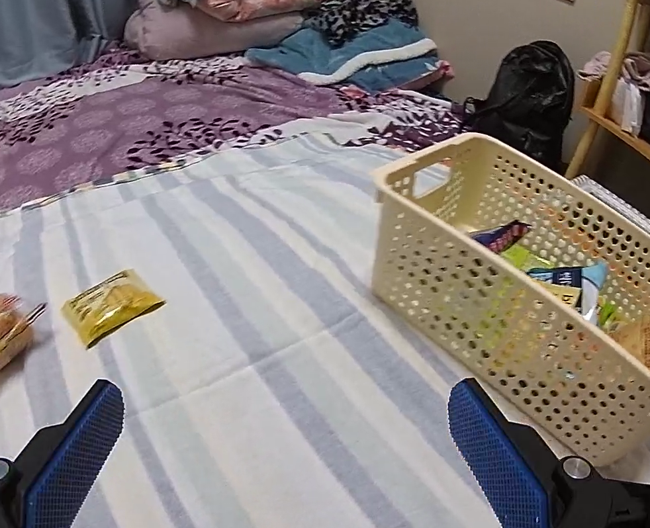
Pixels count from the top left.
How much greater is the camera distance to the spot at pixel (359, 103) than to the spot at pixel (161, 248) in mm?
617 mm.
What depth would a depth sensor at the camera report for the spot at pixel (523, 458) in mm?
74 mm.
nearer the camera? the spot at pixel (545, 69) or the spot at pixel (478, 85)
The spot at pixel (545, 69).
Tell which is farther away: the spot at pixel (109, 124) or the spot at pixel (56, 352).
The spot at pixel (109, 124).
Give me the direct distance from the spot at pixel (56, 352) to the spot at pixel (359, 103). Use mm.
924 mm.
